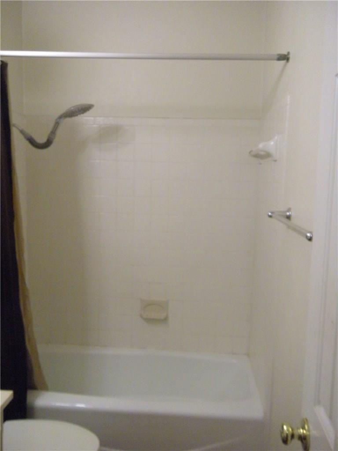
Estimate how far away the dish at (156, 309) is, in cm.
291.6
